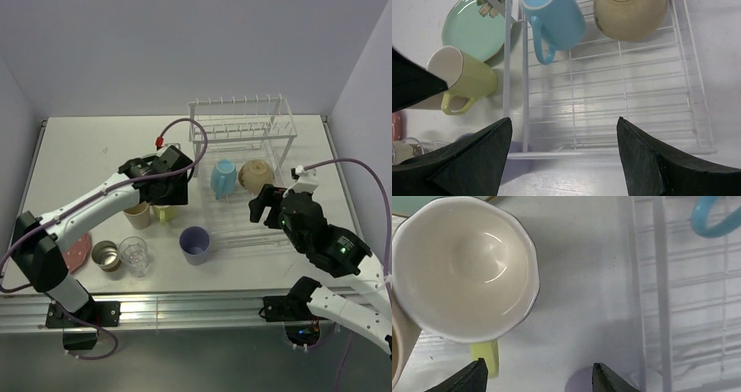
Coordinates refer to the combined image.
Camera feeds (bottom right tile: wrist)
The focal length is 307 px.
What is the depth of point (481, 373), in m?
0.141
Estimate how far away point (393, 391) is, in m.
0.308
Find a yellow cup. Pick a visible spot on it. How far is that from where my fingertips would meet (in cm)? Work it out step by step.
Where the fingertips would meet: pixel (538, 367), depth ≈ 14.9 cm
Yellow cup: pixel (463, 267), depth ≈ 27.7 cm
Forward = object depth - fingertip depth = 27.7 - 14.9 = 12.8 cm
Right of the fingertips ≈ -7.4 cm
Down from the fingertips ≈ -7.6 cm
Total distance = √(forward² + right² + down²) = √(12.8² + (-7.4)² + (-7.6)²) = 16.6 cm
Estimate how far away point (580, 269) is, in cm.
29.3
